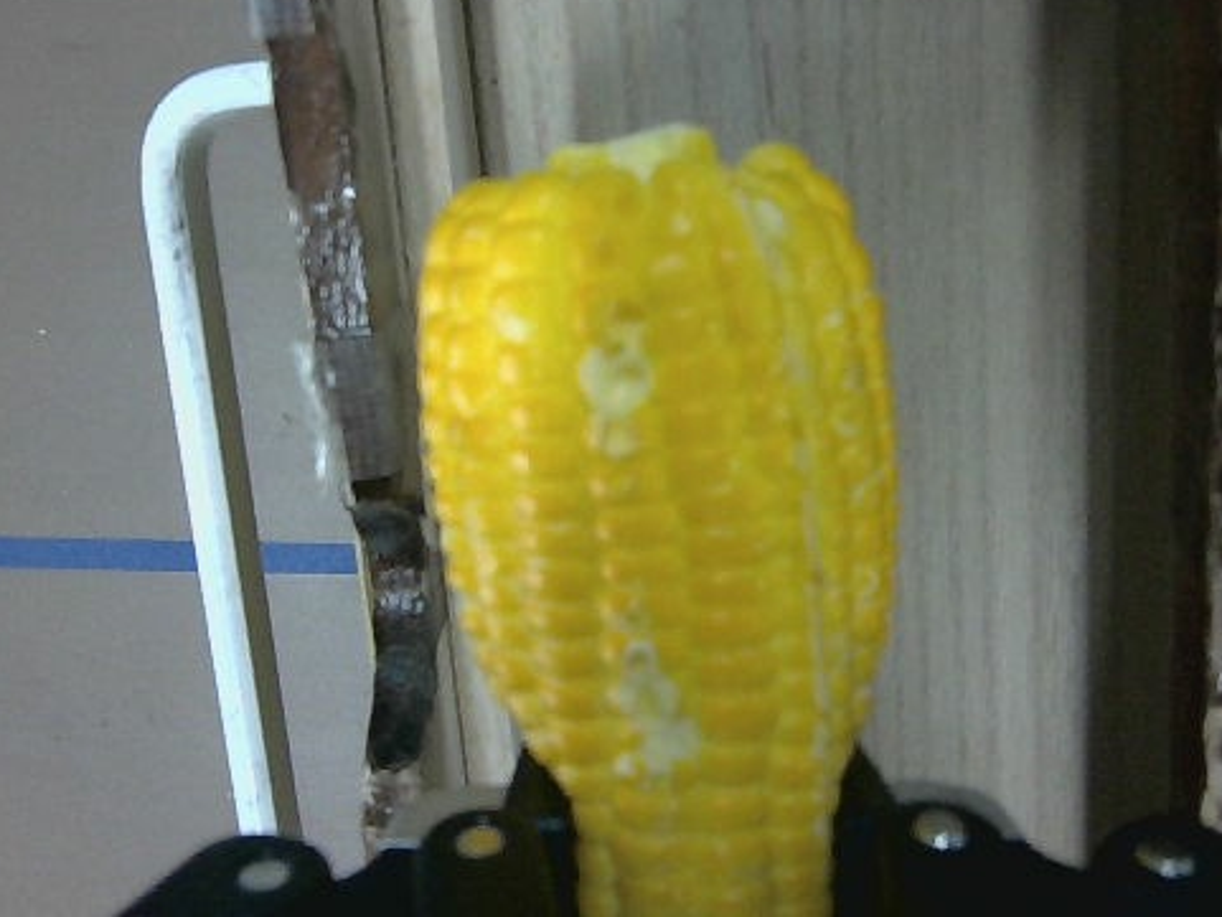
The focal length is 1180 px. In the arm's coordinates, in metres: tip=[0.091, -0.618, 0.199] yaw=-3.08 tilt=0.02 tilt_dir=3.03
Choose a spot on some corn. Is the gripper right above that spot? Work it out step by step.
Corn: pixel (661, 435)
Spot straight below the gripper: (617, 423)
Offset right in the picture ≈ -0.005 m, ignoring height (the point only appears right of the landing spot because of the viewpoint)
Offset up in the picture ≈ 0.052 m
Picture right, in the arm's axes = (cos(yaw), sin(yaw)) = (cos(-3.08), sin(-3.08)) = (-0.998, -0.062)
Picture up, in the arm's axes = (-sin(yaw), cos(yaw)) = (0.062, -0.998)
Move = offset right × picture right + offset up × picture up = -0.005 × (-0.998, -0.062) + 0.052 × (0.062, -0.998) = (0.008, -0.052) m
New position = tip + move = (0.091, -0.618) + (0.008, -0.052) = (0.099, -0.670) m
Distance to move = √(0.008² + (-0.052)²) = 0.053 m
Lined up (within 0.02 m)? 0.053 ≥ 0.02, so no
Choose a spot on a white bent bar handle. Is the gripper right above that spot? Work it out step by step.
White bent bar handle: pixel (186, 118)
Spot straight below the gripper: (617, 423)
Offset right in the picture ≈ -0.077 m
Offset up in the picture ≈ 0.087 m
Picture right, in the arm's axes = (cos(yaw), sin(yaw)) = (cos(-3.08), sin(-3.08)) = (-0.998, -0.062)
Picture up, in the arm's axes = (-sin(yaw), cos(yaw)) = (0.062, -0.998)
Move = offset right × picture right + offset up × picture up = -0.077 × (-0.998, -0.062) + 0.087 × (0.062, -0.998) = (0.082, -0.082) m
New position = tip + move = (0.091, -0.618) + (0.082, -0.082) = (0.173, -0.700) m
Distance to move = √(0.082² + (-0.082)²) = 0.116 m
Lined up (within 0.02 m)? 0.116 ≥ 0.02, so no
